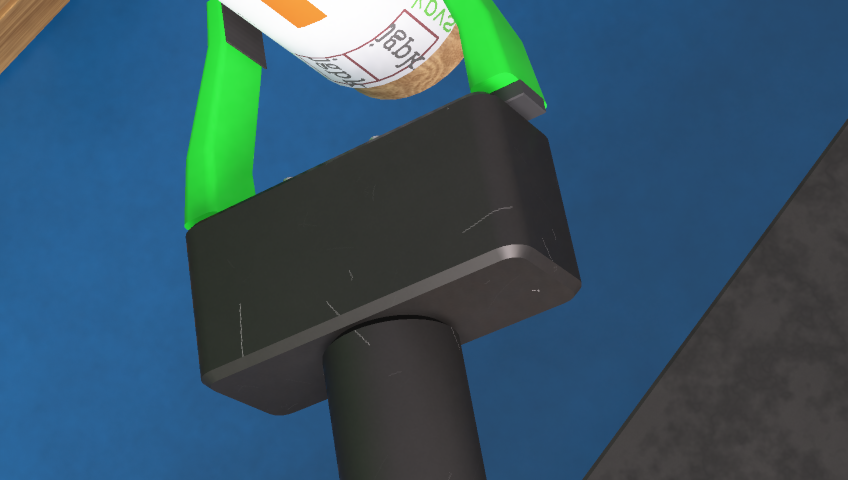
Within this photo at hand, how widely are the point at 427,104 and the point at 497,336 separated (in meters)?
0.239

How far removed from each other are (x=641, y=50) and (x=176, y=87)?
451 mm

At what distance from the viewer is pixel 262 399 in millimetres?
540

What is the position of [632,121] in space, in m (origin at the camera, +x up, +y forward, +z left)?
(0.113, 1.564, -0.199)

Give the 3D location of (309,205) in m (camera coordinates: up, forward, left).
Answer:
(0.011, 0.521, 0.036)

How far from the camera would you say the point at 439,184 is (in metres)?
0.497

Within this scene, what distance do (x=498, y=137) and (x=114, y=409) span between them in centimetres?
105.5

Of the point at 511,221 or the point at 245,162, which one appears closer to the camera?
the point at 511,221

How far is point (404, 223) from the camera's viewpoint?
0.499 m

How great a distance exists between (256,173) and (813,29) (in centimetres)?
55.6

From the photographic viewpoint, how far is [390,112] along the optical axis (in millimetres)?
1573

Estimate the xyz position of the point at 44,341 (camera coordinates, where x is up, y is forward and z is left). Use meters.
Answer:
(-0.093, 1.511, 0.350)

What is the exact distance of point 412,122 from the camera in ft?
1.676

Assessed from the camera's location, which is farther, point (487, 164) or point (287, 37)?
point (287, 37)

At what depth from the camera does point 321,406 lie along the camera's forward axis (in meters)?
1.486

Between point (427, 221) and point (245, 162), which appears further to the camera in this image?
point (245, 162)

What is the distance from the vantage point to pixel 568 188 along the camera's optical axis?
1545 millimetres

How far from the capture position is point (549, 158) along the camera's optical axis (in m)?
0.525

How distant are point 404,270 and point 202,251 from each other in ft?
0.267

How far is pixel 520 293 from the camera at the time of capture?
0.501 m

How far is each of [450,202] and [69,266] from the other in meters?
1.094
